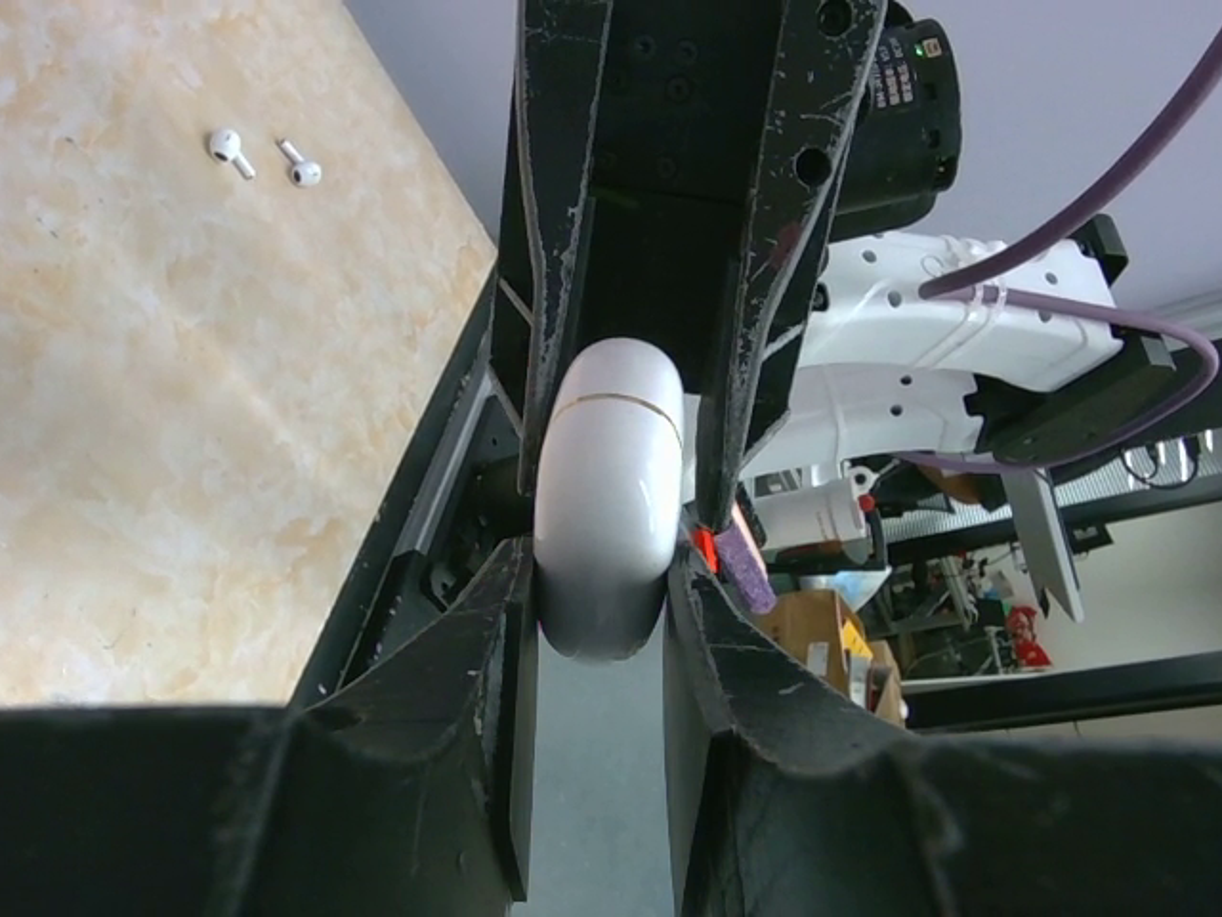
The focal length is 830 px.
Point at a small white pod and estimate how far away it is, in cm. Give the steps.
Pixel: (610, 453)
Edge pixels: (599, 658), (617, 338)
Apparent size = sqrt((617 - 599)^2 + (658 - 338)^2) = 321 px
Physical size: about 5.1 cm
Distance = focal length * physical size / apparent size = 830 * 5.1 / 321 = 13.2 cm
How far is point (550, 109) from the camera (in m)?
0.178
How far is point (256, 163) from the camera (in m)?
0.491
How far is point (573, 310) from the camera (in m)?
0.171
